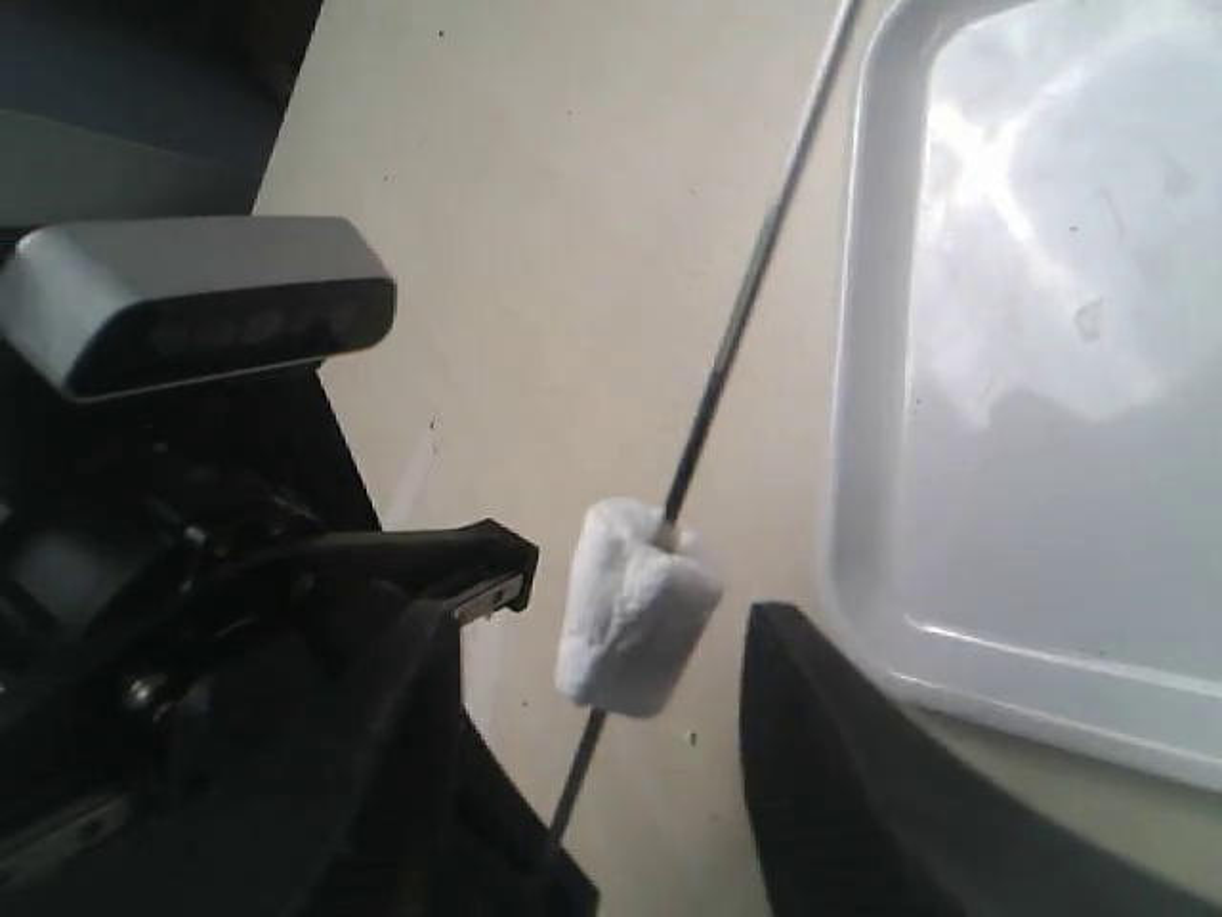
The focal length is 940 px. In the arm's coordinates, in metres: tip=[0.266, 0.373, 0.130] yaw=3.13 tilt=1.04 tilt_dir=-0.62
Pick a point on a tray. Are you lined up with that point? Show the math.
Tray: at (1020, 545)
Going straight down, the gripper lands at: (1132, 641)
Offset right in the image ~ -0.025 m
Offset up in the image ~ 0.021 m
Image right, in the arm's axes = (cos(yaw), sin(yaw)) = (cos(3.13), sin(3.13)) = (-1.000, 0.012)
Image up, in the arm's axes = (-sin(yaw), cos(yaw)) = (-0.012, -1.000)
Move = offset right * image right + offset up * image up = -0.025 * (-1.000, 0.012) + 0.021 * (-0.012, -1.000) = (0.025, -0.021) m
Target = tip + move = (0.266, 0.373) + (0.025, -0.021) = (0.291, 0.352) m
Length of the move = sqrt(0.025**2 + (-0.021)**2) = 0.033 m
Lined up (within 0.02 m)? 0.033 >= 0.02, so no
